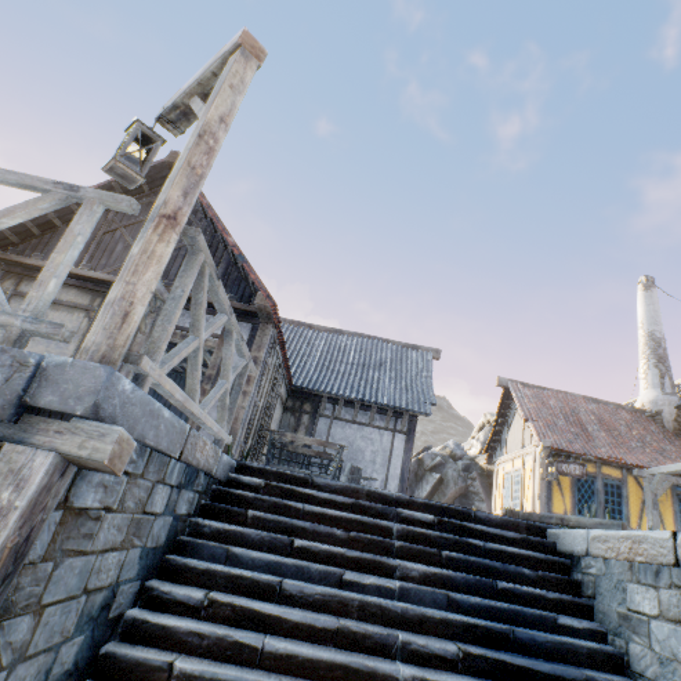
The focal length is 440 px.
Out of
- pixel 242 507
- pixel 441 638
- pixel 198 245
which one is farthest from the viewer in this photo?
pixel 242 507

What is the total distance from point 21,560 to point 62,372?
2.99ft

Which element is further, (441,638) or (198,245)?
(441,638)

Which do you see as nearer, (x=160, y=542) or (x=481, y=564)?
(x=160, y=542)

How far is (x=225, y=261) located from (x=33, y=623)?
759cm

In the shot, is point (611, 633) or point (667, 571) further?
point (611, 633)

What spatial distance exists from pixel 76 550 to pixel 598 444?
15323 mm

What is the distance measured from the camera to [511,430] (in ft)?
55.1

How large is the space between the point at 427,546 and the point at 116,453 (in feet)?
13.8

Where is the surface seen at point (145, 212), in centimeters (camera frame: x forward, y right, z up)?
(989, -424, 285)

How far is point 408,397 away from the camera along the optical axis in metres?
13.8

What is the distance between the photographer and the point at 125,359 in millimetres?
2863

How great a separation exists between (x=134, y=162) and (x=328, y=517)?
4417mm

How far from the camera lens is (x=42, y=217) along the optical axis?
9.25m

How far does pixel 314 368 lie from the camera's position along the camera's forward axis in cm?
1434

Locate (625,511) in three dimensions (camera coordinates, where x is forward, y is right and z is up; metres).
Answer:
(13.46, 8.87, -5.30)

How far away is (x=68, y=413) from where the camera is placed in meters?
2.46

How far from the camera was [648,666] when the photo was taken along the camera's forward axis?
390 centimetres

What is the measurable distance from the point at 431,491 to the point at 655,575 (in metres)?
18.9

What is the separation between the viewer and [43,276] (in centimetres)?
274

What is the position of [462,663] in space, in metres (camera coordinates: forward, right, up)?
(3.97, 1.08, -2.82)

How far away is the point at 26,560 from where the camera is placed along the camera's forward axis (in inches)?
94.7

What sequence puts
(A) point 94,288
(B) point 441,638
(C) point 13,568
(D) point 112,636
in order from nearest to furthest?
1. (C) point 13,568
2. (D) point 112,636
3. (B) point 441,638
4. (A) point 94,288
